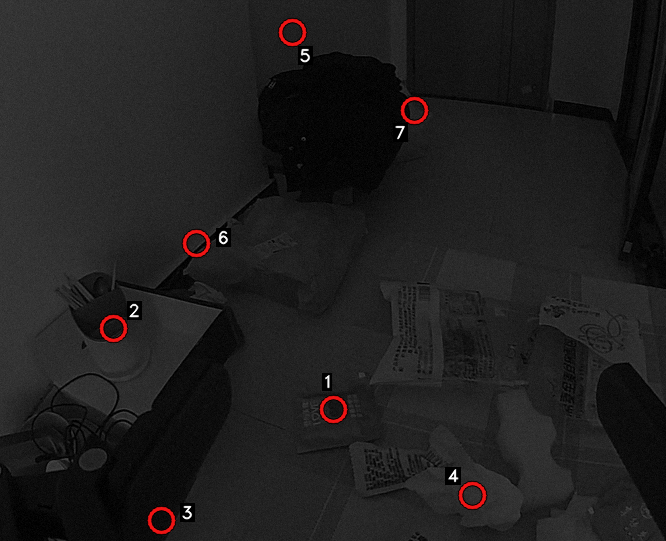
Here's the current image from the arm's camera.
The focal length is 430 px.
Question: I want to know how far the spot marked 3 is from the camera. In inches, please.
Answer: Around 2.8 in.

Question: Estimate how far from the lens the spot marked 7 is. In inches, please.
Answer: Around 58.0 in.

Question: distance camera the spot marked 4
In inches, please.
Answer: Around 8.6 in.

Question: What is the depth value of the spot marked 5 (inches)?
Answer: Around 53.3 in.

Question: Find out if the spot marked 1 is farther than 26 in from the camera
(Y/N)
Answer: N.

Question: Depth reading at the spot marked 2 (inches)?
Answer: Around 27.4 in.

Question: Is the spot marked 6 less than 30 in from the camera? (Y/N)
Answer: N.

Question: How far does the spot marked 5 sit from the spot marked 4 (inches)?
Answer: Around 59.3 in.

